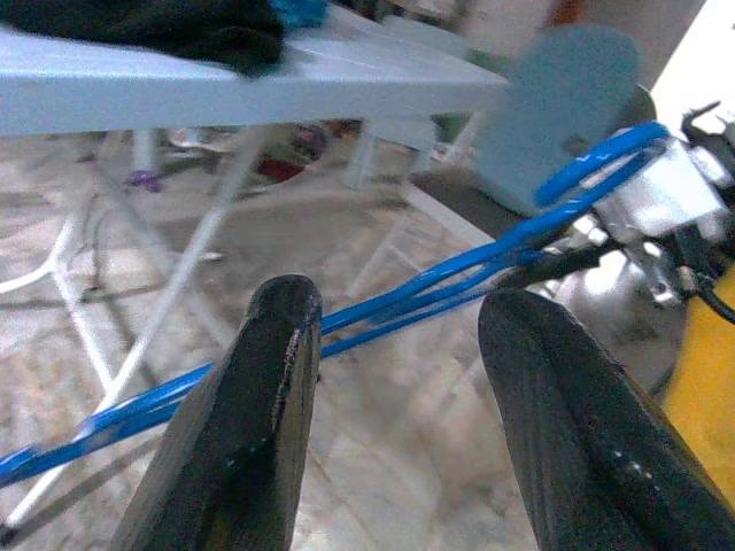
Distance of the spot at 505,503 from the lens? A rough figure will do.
38in
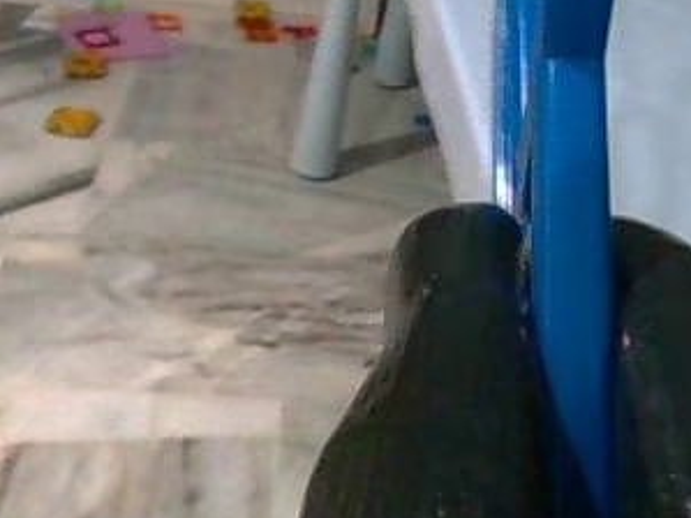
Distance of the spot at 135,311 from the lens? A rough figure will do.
51in
